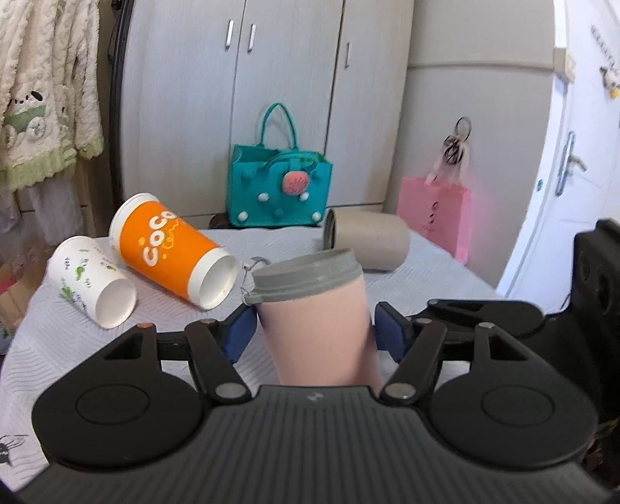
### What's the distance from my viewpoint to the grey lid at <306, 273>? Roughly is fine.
around 126 mm

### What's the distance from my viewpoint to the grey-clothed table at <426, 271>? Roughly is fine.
around 400 mm

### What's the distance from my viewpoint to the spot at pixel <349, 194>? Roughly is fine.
around 1174 mm

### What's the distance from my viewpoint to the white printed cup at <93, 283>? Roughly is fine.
around 190 mm

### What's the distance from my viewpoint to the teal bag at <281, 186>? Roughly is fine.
around 796 mm

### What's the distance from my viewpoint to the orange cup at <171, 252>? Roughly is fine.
around 243 mm

